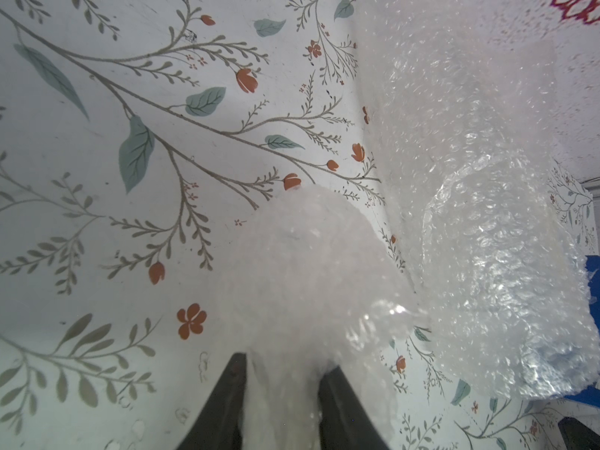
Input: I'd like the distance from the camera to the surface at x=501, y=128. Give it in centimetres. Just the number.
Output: 16.0
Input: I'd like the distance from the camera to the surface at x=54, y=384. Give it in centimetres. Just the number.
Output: 10.5
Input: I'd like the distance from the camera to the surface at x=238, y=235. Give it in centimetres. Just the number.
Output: 15.1
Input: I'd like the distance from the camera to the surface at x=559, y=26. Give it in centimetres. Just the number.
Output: 31.0
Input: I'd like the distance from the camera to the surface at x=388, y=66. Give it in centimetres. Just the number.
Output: 18.7
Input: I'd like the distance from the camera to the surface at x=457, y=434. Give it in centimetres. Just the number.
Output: 22.1
